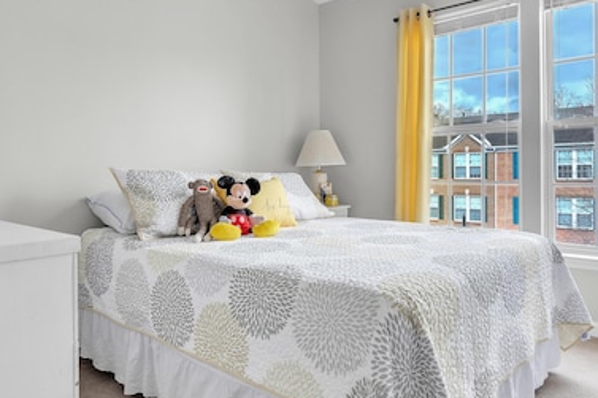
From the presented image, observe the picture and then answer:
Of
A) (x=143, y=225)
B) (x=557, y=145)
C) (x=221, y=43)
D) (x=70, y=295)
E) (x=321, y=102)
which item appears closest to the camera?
(x=70, y=295)

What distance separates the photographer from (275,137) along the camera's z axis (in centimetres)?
368

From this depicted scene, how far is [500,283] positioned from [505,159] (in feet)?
5.44

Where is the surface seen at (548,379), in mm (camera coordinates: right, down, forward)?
(1209, 869, 2117)

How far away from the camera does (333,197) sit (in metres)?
3.67

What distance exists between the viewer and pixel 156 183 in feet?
7.95

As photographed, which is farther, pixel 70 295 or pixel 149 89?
pixel 149 89

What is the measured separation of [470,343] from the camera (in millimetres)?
1386

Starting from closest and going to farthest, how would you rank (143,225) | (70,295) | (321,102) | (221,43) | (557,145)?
(70,295)
(143,225)
(557,145)
(221,43)
(321,102)

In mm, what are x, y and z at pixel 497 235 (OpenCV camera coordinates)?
(951, 171, 2079)

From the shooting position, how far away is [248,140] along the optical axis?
3.50 meters

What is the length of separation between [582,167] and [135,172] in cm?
264

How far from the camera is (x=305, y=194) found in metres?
3.10

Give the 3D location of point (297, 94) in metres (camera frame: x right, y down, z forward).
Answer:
(0.00, -0.90, 3.84)

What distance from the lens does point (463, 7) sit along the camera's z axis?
3.06 meters

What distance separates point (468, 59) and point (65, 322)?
3.00 m

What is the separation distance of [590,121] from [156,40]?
279cm

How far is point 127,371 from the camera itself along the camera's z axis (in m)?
2.08

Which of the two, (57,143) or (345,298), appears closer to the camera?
(345,298)

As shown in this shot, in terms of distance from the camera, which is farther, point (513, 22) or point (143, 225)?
point (513, 22)

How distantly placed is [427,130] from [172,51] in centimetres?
185

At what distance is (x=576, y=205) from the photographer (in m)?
2.71

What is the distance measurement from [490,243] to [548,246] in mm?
383
